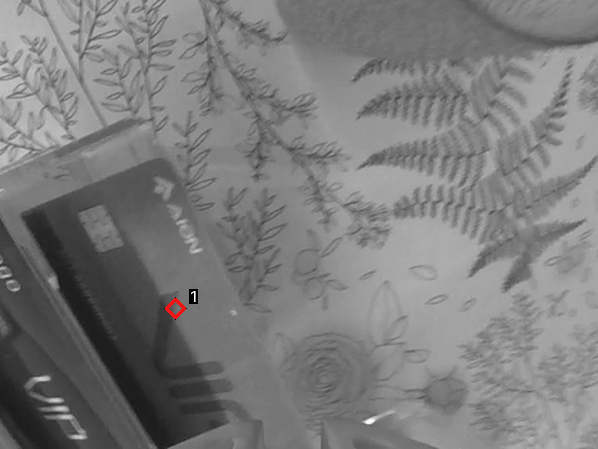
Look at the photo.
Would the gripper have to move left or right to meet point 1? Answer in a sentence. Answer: With the gripper as reference, point 1 sits to the left.
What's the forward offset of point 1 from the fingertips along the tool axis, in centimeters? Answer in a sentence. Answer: The forward offset of point 1 from the gripper's fingertips along the approach axis is 4.0 centimeters.
